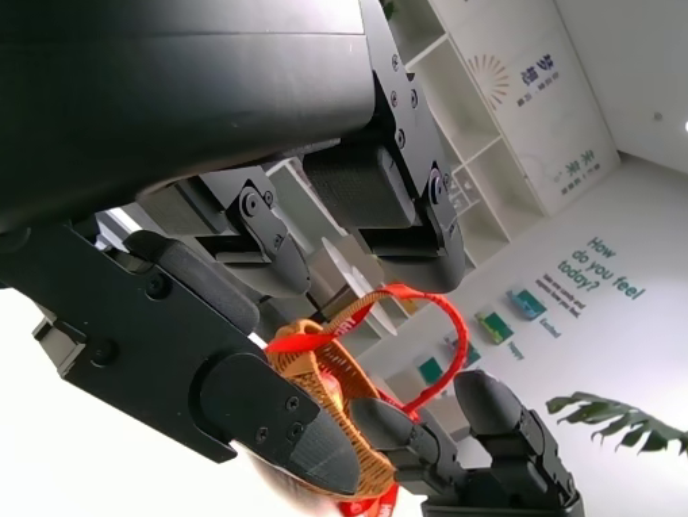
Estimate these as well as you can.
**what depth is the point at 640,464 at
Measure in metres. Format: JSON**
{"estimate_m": 2.52}

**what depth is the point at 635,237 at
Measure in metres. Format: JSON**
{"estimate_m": 3.46}

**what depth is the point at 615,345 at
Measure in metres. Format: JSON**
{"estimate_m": 3.03}

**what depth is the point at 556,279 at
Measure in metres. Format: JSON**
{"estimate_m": 3.66}

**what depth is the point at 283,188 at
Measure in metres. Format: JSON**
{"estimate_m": 4.09}

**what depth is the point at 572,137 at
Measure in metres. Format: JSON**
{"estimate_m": 3.90}

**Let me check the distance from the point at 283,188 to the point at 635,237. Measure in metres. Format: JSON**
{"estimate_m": 2.51}

